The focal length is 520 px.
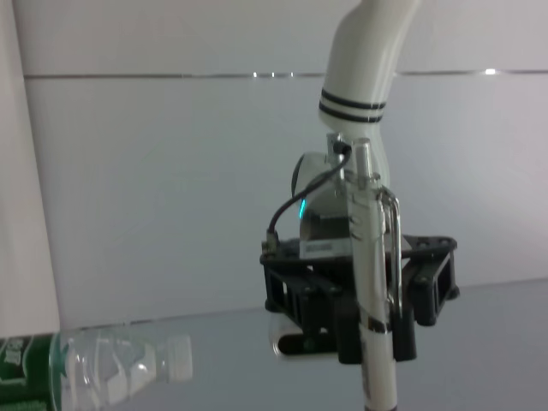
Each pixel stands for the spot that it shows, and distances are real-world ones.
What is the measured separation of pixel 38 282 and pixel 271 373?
35.3 centimetres

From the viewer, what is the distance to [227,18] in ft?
2.458

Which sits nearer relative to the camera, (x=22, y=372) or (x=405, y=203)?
(x=22, y=372)

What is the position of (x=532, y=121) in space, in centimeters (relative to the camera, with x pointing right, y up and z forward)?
(44.5, 15.1, 92.4)

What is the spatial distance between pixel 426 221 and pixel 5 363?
2.463ft

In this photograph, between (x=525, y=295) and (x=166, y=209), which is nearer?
(x=166, y=209)

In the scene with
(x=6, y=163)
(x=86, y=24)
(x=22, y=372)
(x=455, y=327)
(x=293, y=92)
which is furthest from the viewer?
(x=455, y=327)

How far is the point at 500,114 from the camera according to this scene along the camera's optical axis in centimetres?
90.5

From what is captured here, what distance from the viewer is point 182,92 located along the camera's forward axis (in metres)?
0.772

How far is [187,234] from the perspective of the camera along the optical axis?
850mm

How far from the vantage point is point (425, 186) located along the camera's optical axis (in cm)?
92.1

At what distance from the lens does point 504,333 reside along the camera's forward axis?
887mm

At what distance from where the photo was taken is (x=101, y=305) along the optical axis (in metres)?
0.863

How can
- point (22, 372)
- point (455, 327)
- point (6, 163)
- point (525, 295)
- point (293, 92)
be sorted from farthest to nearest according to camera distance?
point (525, 295) > point (455, 327) > point (293, 92) > point (6, 163) > point (22, 372)

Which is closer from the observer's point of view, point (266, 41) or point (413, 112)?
point (266, 41)

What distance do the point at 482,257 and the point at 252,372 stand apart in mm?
511

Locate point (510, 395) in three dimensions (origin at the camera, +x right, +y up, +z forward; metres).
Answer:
(0.329, -0.269, 0.747)

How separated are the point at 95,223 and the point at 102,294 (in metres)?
0.124

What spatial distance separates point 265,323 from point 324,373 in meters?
0.153

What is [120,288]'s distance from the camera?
85.9 cm

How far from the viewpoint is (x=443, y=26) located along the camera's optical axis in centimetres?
83.0

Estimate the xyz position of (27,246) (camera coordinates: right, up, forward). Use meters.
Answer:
(-0.325, -0.051, 0.676)

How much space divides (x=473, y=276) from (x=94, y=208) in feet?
2.324
